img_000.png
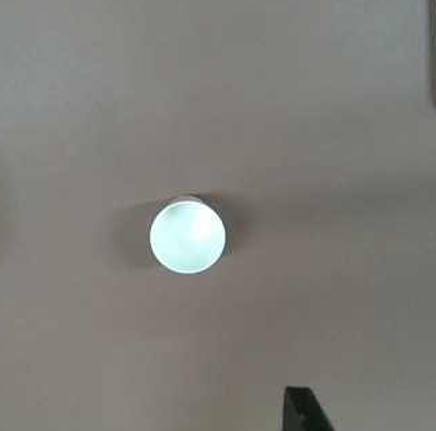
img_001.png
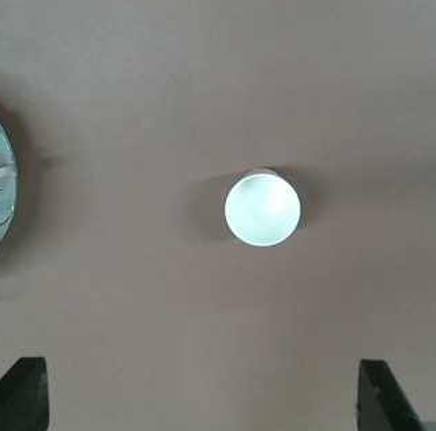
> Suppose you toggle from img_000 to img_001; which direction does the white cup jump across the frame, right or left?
right
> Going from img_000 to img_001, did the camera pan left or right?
left
